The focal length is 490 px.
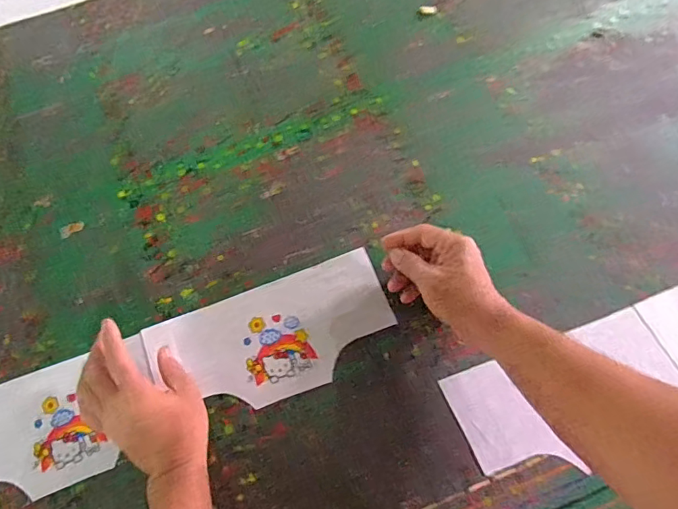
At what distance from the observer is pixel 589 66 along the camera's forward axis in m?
0.733

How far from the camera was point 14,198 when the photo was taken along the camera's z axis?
0.621 m

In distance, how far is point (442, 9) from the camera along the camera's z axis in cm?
77.0

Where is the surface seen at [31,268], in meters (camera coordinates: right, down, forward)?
(-0.392, 0.017, 0.583)

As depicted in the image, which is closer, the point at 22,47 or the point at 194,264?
the point at 194,264

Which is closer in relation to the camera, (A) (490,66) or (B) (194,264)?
(B) (194,264)

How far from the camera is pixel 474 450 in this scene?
0.522 meters

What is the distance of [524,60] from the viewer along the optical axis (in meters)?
0.731

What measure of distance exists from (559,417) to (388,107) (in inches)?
17.56

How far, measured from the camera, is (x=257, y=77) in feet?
2.334

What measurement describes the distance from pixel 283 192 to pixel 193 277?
160mm

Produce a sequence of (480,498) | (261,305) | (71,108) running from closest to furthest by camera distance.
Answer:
(480,498) → (261,305) → (71,108)

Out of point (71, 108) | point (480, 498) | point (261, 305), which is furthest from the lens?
point (71, 108)

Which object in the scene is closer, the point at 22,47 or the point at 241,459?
the point at 241,459

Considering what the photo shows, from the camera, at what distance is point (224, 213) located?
62.0cm

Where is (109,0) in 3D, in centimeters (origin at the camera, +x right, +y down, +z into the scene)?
(-37.3, -40.8, 76.9)

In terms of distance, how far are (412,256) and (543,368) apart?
0.536 feet

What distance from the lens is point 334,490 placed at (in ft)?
1.650

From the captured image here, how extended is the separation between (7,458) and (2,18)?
659 mm

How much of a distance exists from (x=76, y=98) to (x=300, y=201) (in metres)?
0.368

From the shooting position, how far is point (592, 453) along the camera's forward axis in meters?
0.430

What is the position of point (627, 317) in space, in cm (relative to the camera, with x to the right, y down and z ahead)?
(32.4, 7.3, 58.7)

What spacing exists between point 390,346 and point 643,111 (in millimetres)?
483
